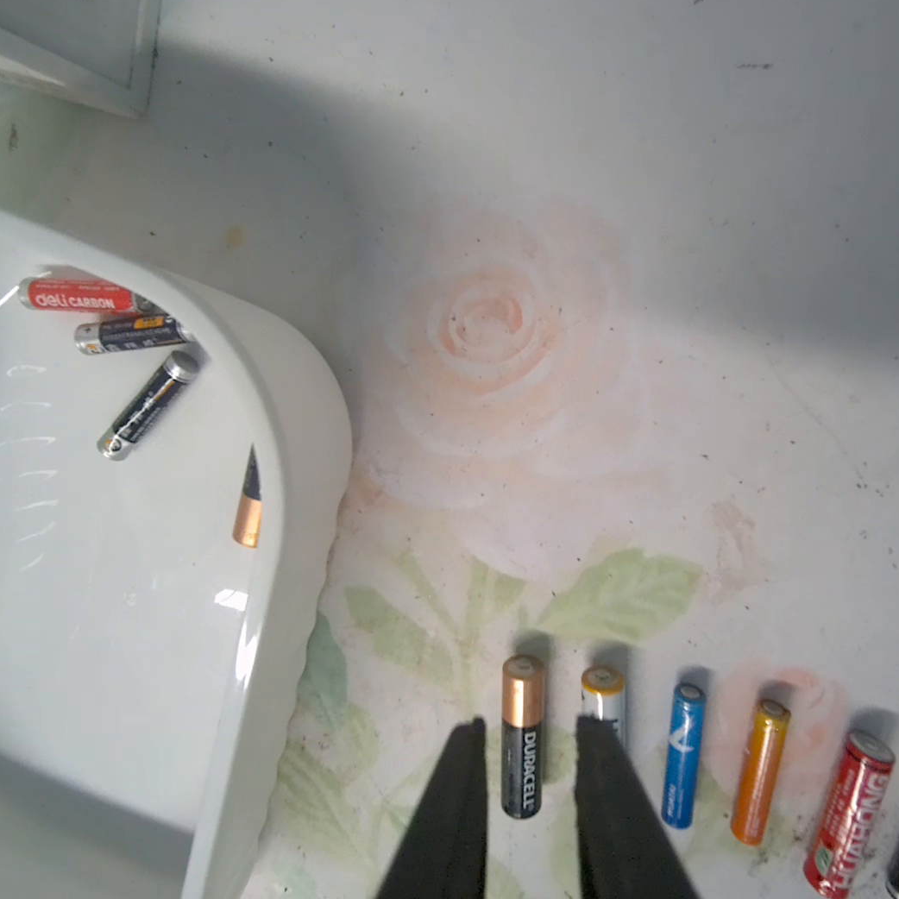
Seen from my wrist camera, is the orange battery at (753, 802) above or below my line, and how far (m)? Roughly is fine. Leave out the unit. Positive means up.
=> -0.10
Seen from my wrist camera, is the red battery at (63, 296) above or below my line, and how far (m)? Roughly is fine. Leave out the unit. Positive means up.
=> 0.03
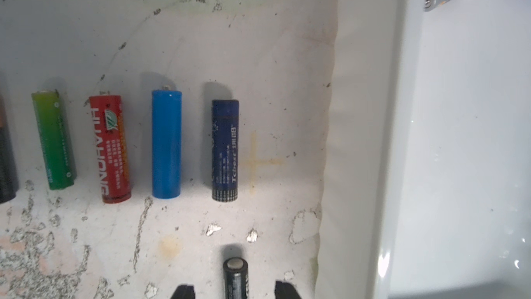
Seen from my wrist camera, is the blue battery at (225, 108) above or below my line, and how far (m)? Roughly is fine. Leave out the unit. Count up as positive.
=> 0.04
